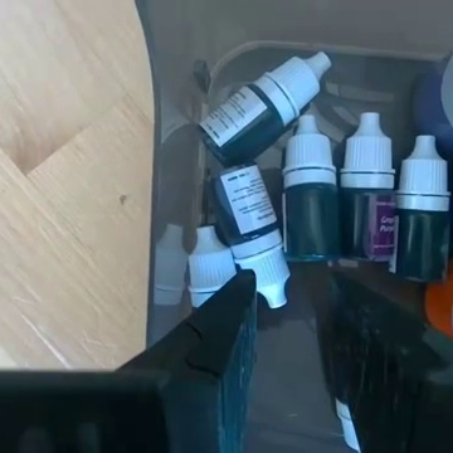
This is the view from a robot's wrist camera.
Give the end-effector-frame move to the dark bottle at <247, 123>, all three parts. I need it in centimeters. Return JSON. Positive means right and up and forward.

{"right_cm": -1.3, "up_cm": 4.0, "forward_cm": 3.7}

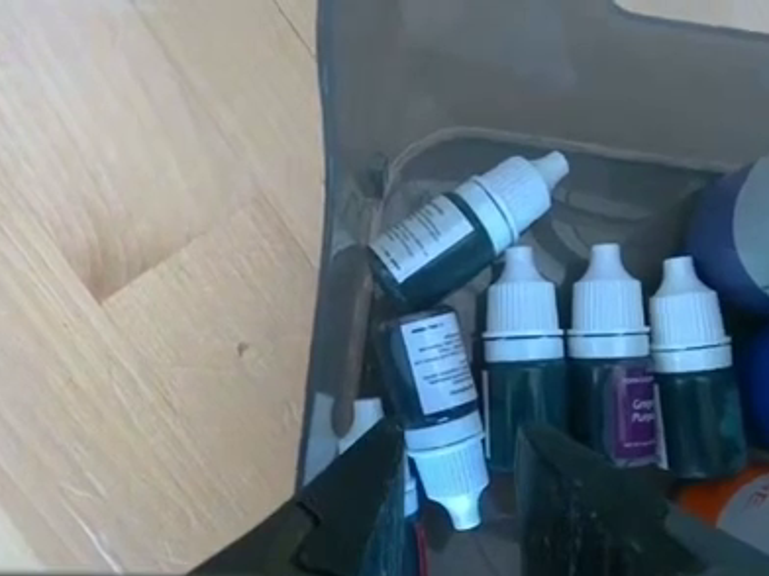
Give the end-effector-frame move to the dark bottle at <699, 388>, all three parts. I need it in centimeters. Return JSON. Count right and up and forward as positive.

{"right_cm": 5.1, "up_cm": 0.1, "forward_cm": 2.6}

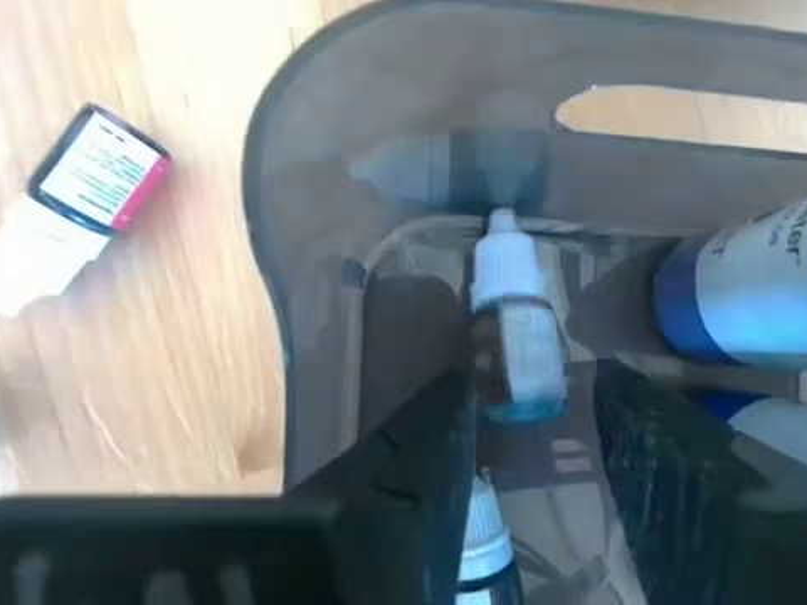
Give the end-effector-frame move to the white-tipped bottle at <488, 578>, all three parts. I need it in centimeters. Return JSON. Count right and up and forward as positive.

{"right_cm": -0.8, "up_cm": -4.1, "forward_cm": -0.7}

